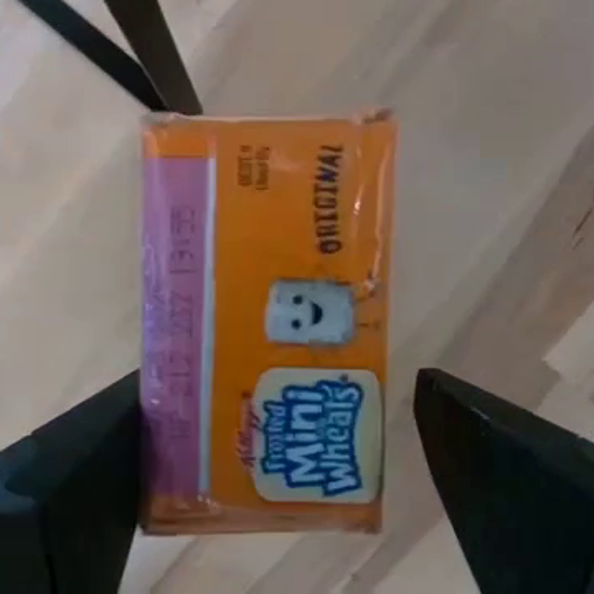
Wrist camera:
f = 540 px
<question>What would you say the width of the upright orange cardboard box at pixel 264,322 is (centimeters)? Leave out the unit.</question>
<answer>3.9</answer>
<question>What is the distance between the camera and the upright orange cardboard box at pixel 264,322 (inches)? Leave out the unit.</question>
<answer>3.3</answer>
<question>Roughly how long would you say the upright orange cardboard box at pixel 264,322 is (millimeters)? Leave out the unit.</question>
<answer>67</answer>
